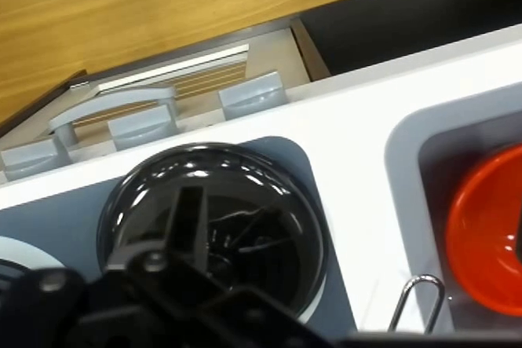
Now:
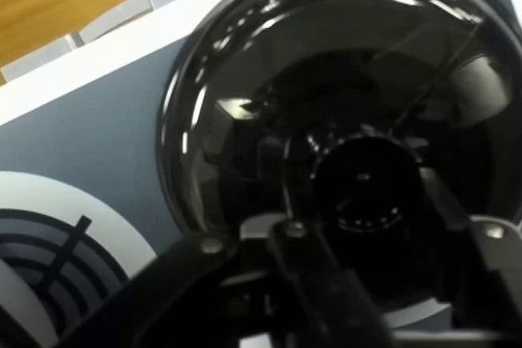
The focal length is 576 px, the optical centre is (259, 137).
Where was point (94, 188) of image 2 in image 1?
[55, 252]
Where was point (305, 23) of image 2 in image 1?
[192, 184]
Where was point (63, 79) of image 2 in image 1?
[45, 188]
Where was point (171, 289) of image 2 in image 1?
on the gripper
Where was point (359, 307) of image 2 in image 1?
on the gripper
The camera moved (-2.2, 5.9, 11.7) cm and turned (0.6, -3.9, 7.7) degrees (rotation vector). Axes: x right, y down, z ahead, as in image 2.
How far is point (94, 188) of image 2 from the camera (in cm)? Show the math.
Same point in image 1: (55, 252)
Lens distortion: small
Without the rotation = (55, 252) rotated by (-0.6, 3.9, -7.7) degrees = (115, 279)
Disparity in y = 279 - 188 = 91 px
Pixels from centre = 279 - 137 = 142 px
Depth = (focal length × move down - pixels from centre × move ahead) / disparity = (576 × 5.9 - 142 × 11.7) / 91 = (3398.4 - 1661.4) / 91 = 1737 / 91 = 19.1 cm
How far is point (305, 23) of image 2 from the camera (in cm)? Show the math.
Same point in image 1: (192, 184)
Lens distortion: small
Without the rotation = (192, 184) rotated by (-0.6, 3.9, -7.7) degrees = (239, 196)
Disparity in y = 196 - 23 = 173 px
Pixels from centre = 196 - 137 = 59 px
Depth = (focal length × move down - pixels from centre × move ahead) / disparity = (576 × 5.9 - 59 × 11.7) / 173 = (3398.4 - 690.3) / 173 = 2708.1 / 173 = 15.7 cm
